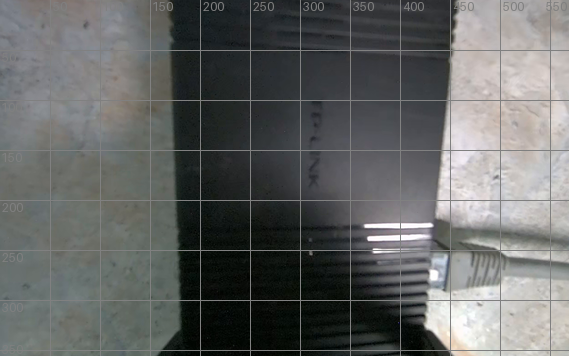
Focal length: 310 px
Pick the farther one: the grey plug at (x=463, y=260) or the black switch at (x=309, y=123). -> the grey plug
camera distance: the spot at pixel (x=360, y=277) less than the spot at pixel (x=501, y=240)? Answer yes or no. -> yes
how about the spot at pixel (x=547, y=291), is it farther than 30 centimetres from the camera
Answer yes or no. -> no
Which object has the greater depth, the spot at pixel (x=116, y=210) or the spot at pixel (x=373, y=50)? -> the spot at pixel (x=116, y=210)
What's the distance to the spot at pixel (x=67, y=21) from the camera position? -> ~8.4 centimetres
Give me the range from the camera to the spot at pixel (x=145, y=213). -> ~9.6 centimetres
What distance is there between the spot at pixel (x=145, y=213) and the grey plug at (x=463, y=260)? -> ~9.8 centimetres
